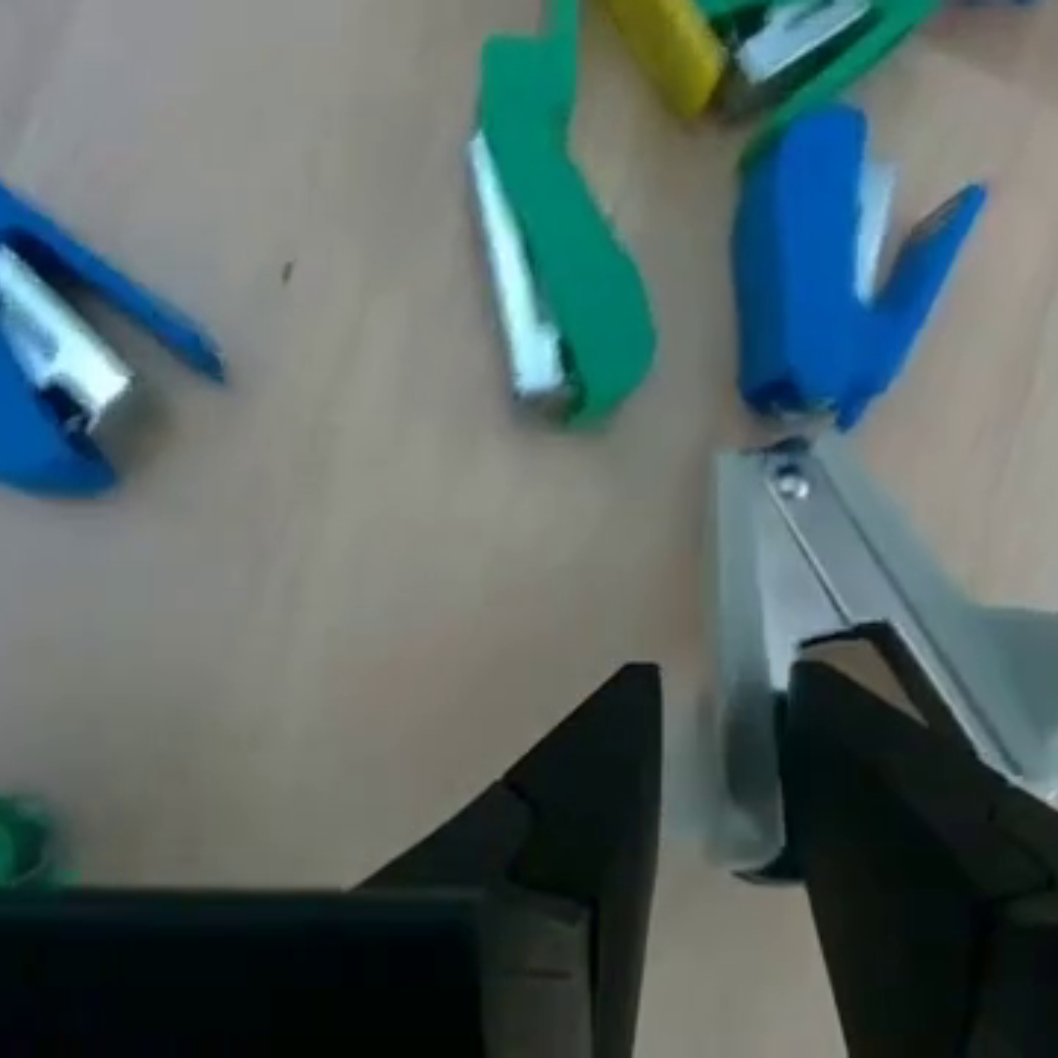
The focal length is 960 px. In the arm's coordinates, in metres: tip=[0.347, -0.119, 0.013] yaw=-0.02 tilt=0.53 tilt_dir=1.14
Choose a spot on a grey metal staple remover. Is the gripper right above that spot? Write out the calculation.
Grey metal staple remover: pixel (874, 624)
Going straight down, the gripper lands at: (713, 704)
Error right in the picture ≈ 0.021 m
Error up in the picture ≈ 0.009 m
Picture right, in the arm's axes = (cos(yaw), sin(yaw)) = (cos(-0.02), sin(-0.02)) = (1.000, -0.020)
Picture up, in the arm's axes = (-sin(yaw), cos(yaw)) = (0.020, 1.000)
Move = error right × picture right + error up × picture up = 0.021 × (1.000, -0.020) + 0.009 × (0.020, 1.000) = (0.021, 0.009) m
Target = tip + move = (0.347, -0.119) + (0.021, 0.009) = (0.368, -0.110) m
Length of the move = √(0.021² + 0.009²) = 0.023 m
Lined up (within 0.02 m)? 0.023 ≥ 0.02, so no
